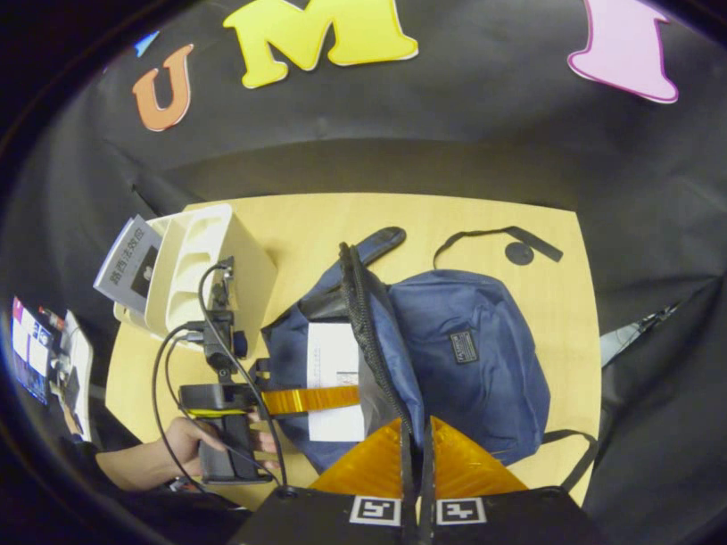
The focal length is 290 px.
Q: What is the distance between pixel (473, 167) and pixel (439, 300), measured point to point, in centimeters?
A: ~31.0 centimeters
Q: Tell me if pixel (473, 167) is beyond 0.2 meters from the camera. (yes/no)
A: Yes
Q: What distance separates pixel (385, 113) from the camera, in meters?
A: ~0.451 meters
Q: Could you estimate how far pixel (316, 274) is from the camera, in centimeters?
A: ~59.0 centimeters
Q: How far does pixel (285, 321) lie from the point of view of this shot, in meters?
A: ~0.479 meters
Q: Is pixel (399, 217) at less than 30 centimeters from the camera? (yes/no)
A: No
